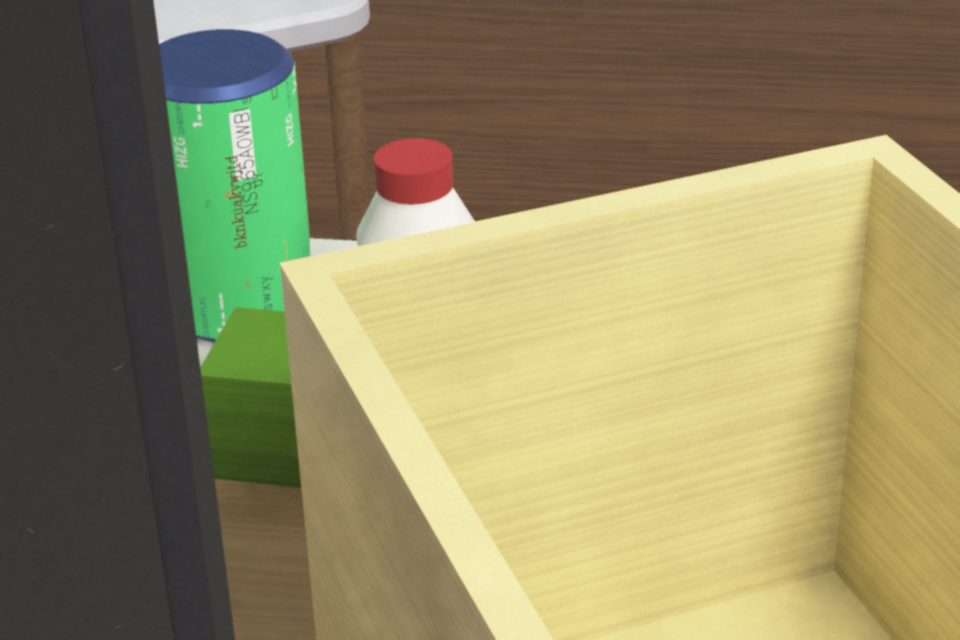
- Is the can near (x=235, y=168) located more distant from the camera compared to point (x=147, y=593)? Answer in JSON.
- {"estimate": true}
- Is point (x=433, y=634) located more distant from the camera compared to point (x=851, y=448)? Answer in JSON.
- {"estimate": false}
- Is point (x=362, y=185) located more distant from the camera compared to point (x=854, y=489)? Answer in JSON.
- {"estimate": true}
